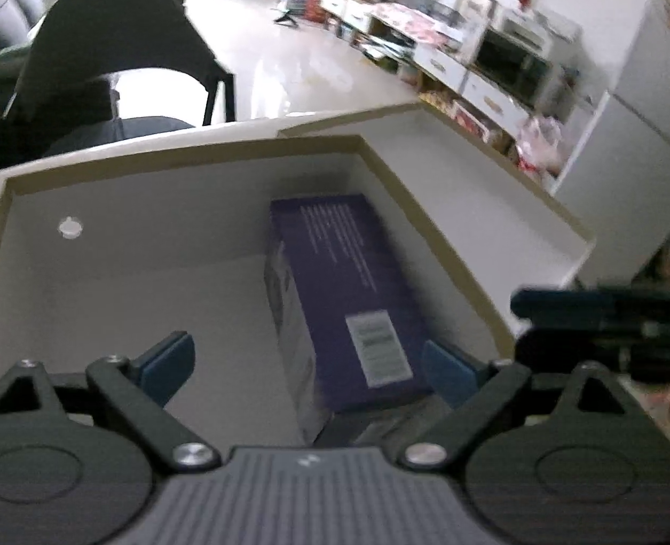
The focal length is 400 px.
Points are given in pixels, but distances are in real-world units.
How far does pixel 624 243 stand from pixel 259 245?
1508 millimetres

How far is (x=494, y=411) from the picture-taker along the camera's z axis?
7.6cm

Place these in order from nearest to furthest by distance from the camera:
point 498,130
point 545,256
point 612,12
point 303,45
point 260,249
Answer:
point 260,249 → point 545,256 → point 612,12 → point 498,130 → point 303,45

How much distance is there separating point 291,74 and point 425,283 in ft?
7.625

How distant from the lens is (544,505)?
4.8 centimetres

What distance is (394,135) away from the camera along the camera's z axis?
0.428 meters

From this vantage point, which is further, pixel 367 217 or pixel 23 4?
pixel 23 4

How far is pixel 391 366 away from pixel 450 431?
4.16 inches

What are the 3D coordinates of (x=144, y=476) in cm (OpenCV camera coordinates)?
(-3.0, 3.3, 5.3)

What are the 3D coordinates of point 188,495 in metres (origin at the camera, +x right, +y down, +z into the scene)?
(-0.021, 0.034, 0.051)

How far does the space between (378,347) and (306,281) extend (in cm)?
4.9

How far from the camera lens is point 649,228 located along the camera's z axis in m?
1.122

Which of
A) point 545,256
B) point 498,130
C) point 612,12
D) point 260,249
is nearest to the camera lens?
point 260,249

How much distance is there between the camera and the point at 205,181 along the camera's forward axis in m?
0.217

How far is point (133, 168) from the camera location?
7.46 inches

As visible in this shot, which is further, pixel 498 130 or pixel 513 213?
pixel 498 130

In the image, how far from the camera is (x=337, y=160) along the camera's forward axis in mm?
242

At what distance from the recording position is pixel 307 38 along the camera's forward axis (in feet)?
8.784

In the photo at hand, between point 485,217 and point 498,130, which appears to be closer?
point 485,217

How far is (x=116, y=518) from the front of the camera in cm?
4.3

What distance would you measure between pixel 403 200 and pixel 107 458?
187 millimetres

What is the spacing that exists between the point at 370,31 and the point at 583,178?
1827 mm

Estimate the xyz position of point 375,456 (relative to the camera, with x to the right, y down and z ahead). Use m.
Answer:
(0.007, 0.032, 0.063)
